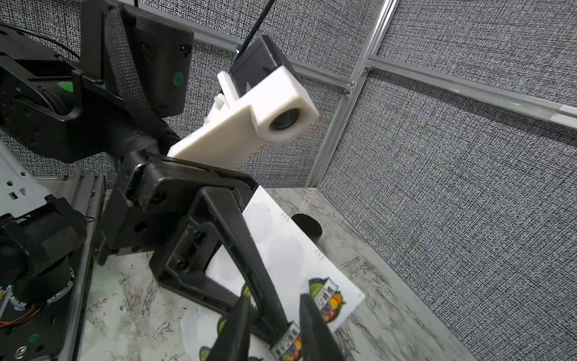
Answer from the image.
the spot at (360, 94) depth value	87.1 centimeters
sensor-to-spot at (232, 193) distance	14.1 centimeters
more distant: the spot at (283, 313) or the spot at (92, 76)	the spot at (92, 76)
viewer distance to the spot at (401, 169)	73.1 centimeters
